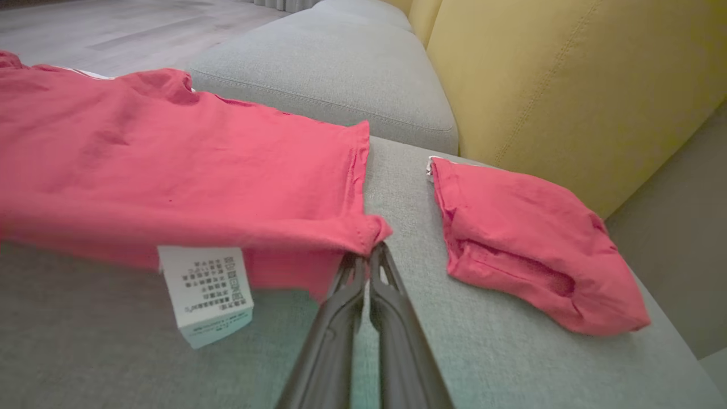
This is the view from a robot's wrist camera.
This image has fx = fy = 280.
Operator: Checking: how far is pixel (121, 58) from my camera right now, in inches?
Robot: 48.7 inches
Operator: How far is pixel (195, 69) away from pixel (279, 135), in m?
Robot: 0.361 meters
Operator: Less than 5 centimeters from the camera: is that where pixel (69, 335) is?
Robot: no
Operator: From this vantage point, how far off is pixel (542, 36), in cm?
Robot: 40.4 centimeters
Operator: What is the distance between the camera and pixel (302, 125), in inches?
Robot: 11.6 inches
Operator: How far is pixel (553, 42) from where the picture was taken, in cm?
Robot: 38.7 centimeters
